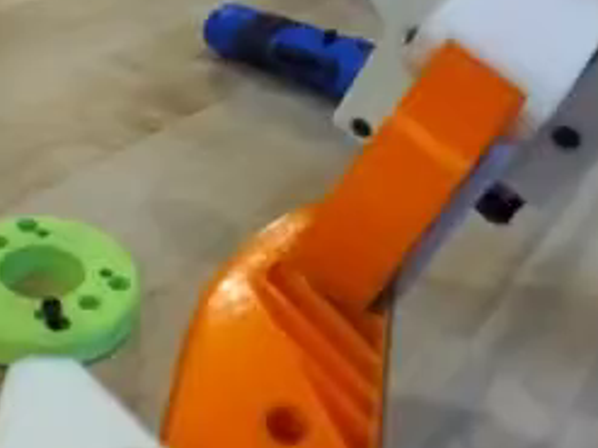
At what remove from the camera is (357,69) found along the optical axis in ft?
1.99

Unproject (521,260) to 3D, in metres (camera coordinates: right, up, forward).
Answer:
(0.128, -0.021, 0.517)

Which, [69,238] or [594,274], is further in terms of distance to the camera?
[594,274]

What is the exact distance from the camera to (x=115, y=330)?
1.222 ft

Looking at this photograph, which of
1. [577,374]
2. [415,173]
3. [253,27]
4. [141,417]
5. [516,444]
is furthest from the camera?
[253,27]

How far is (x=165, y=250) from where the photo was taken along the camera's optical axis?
0.45 m

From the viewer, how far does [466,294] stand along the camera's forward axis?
1.569 feet

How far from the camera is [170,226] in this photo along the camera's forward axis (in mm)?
469

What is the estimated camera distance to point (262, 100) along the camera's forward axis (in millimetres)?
612

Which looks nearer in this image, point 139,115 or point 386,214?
point 386,214

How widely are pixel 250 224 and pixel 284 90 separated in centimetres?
17.1

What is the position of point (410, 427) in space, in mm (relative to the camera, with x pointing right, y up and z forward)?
(49, -89, 388)

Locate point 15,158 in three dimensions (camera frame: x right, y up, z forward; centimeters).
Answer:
(-16.0, 3.7, 48.9)

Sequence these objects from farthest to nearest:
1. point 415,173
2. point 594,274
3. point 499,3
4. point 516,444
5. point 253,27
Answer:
point 253,27 > point 594,274 > point 516,444 > point 499,3 > point 415,173

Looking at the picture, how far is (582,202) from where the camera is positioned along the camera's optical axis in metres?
0.59

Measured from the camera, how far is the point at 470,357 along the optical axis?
43.8 centimetres

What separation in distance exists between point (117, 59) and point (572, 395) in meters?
0.37

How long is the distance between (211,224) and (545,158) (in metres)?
0.26

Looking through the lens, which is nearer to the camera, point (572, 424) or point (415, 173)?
point (415, 173)

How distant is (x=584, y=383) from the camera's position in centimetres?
44.1

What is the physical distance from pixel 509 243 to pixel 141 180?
21.9cm

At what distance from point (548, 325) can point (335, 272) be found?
33.8cm

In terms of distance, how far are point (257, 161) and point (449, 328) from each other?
16.5cm
